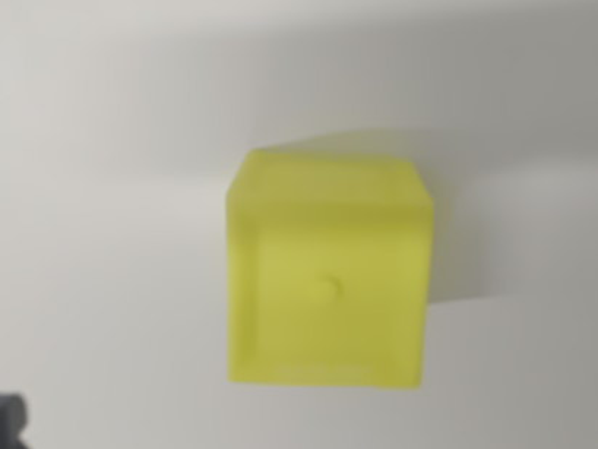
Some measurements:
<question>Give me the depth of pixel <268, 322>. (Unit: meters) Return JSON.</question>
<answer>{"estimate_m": 0.198}</answer>
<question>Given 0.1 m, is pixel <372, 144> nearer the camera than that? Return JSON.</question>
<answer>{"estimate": false}</answer>
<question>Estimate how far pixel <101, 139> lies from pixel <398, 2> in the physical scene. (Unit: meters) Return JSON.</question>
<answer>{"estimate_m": 0.103}</answer>
